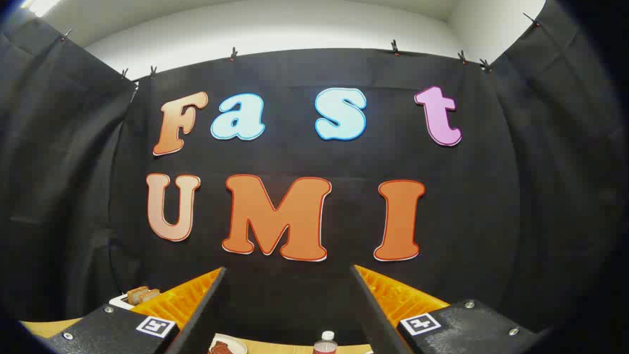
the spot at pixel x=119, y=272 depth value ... 26 in.
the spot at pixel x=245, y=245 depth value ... 26 in.
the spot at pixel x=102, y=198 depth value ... 27 in.
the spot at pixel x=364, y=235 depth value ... 25 in.
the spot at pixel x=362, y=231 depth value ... 25 in.
